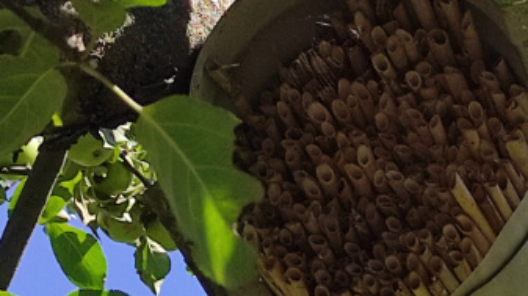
The width across the bamboo tube at (469, 204) works out to 0.3 in.
